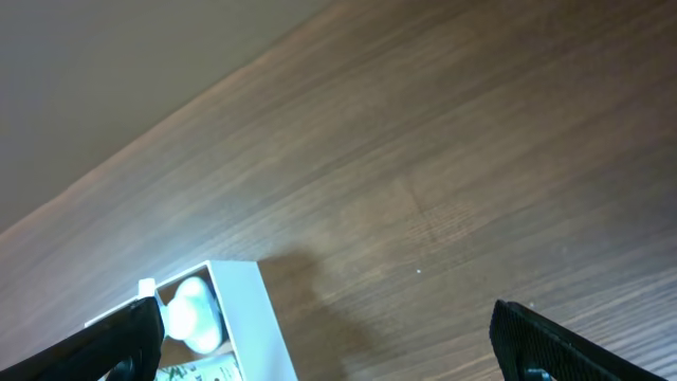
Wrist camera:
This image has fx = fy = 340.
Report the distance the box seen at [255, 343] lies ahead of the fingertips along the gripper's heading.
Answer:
The box seen at [255, 343]: 19.4 centimeters.
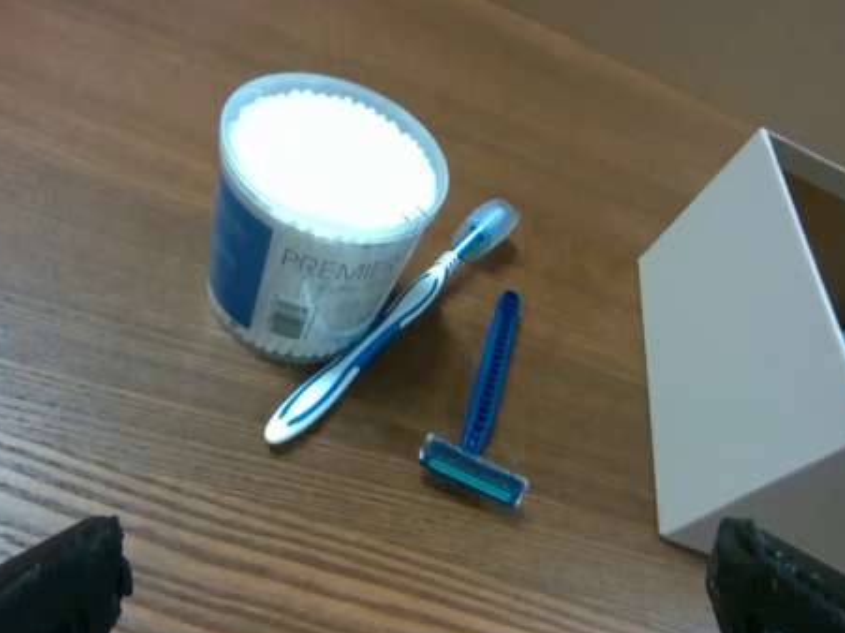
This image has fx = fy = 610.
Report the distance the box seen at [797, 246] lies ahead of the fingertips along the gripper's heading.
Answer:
The box seen at [797, 246]: 16.4 centimeters.
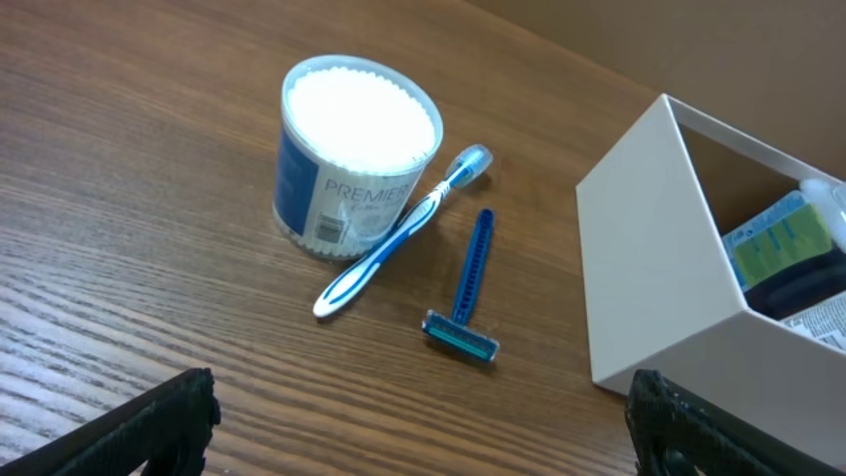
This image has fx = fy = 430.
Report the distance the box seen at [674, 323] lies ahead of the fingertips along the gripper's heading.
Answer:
The box seen at [674, 323]: 10.7 centimeters.
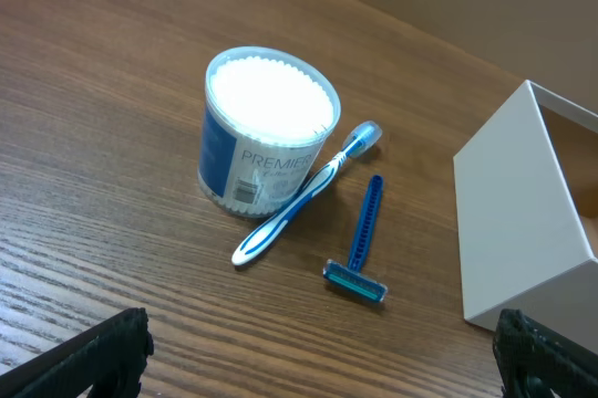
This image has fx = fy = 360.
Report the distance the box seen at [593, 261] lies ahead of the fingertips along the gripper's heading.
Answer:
The box seen at [593, 261]: 8.3 centimeters.
